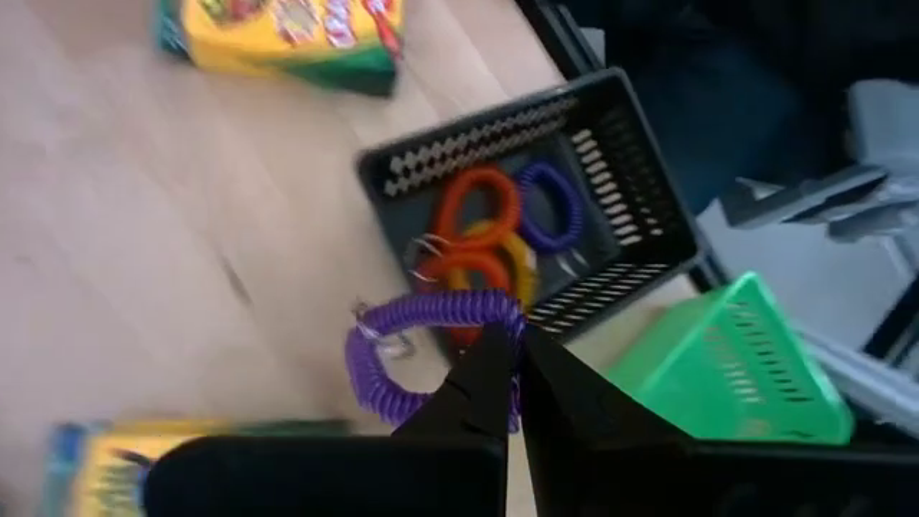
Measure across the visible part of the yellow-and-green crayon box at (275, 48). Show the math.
Physical size ≈ 10.5 cm
Endpoints: (162, 48), (399, 48)
Size in pixels = 399 − 162 = 237 px
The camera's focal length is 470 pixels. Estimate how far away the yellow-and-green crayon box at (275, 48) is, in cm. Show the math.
Depth = focal length × physical size ÷ size in pixels = 470 × 10.5 ÷ 237 = 20.8 cm
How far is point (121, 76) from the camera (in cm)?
20.4
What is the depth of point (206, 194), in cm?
21.0
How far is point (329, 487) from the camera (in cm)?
3.6
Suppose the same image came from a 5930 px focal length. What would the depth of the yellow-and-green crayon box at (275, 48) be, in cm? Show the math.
Depth = focal length × physical size ÷ size in pixels = 5930 × 10.5 ÷ 237 = 262.7 cm
